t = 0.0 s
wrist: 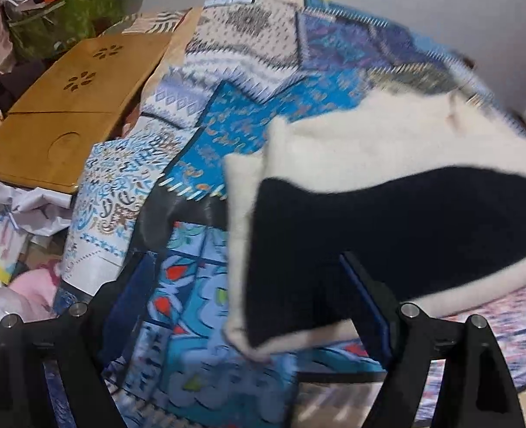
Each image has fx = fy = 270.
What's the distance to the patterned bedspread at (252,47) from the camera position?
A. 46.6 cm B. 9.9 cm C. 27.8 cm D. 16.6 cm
A

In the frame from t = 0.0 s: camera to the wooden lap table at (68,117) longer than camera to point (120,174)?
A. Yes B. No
A

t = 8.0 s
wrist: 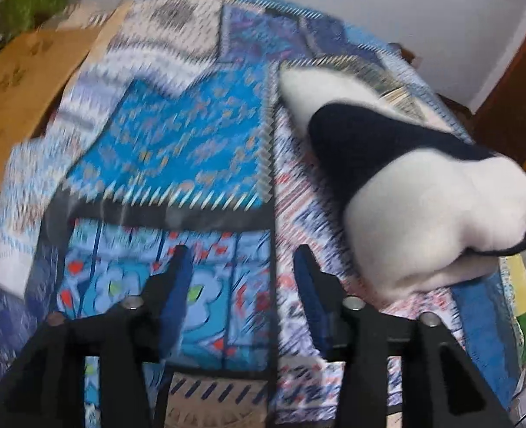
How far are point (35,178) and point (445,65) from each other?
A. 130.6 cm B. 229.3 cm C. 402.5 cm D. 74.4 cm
B

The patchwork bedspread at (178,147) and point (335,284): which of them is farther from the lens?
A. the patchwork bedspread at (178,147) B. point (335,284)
A

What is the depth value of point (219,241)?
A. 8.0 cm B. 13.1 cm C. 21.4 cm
C

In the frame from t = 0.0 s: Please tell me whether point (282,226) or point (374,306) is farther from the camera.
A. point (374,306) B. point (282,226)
B

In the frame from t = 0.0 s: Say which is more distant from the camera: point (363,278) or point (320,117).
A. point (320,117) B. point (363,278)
A

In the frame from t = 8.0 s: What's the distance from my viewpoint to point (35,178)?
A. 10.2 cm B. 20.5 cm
B

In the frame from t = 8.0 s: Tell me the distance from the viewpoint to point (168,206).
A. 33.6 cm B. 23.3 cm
B

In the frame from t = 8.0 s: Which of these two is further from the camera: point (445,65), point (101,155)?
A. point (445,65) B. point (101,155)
A

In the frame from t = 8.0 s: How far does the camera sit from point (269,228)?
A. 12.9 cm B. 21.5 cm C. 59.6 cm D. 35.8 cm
B

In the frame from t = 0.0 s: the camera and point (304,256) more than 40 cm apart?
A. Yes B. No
B

